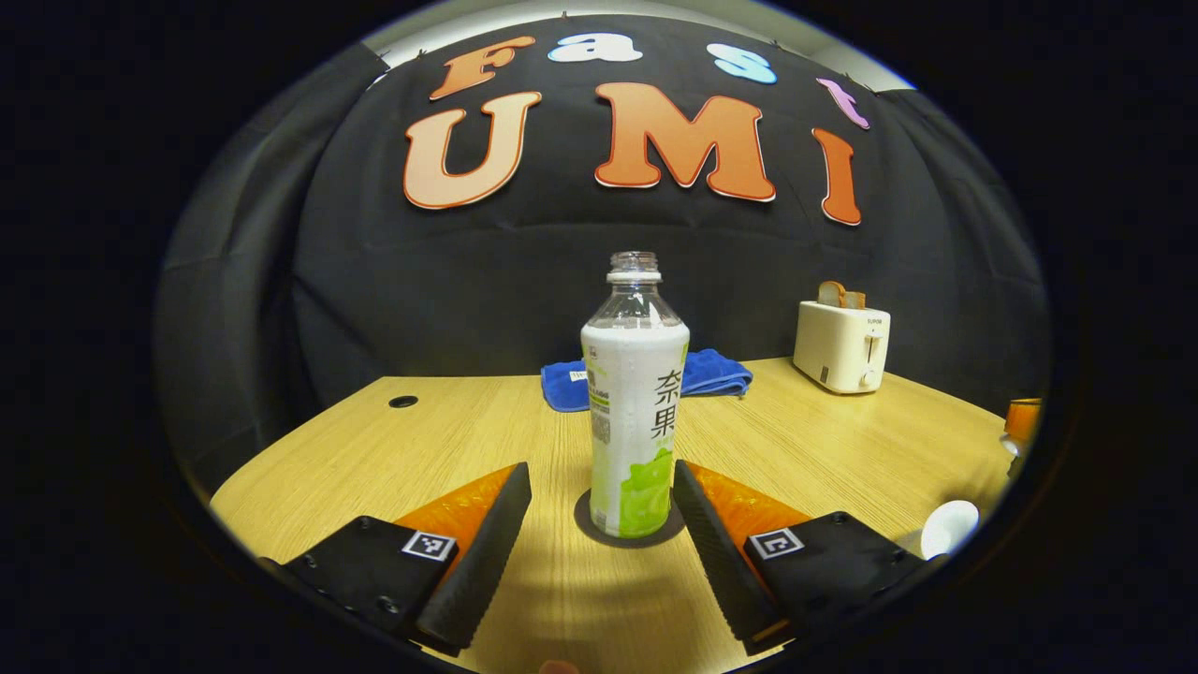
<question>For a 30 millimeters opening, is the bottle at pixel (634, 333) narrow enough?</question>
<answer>No</answer>
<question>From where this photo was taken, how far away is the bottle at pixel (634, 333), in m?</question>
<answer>0.147 meters</answer>
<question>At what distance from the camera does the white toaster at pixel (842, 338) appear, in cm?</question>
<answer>39.6 centimeters</answer>
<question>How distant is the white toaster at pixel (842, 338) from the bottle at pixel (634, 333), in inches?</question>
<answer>18.6 inches</answer>
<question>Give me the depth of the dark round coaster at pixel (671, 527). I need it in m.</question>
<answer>0.194 meters</answer>
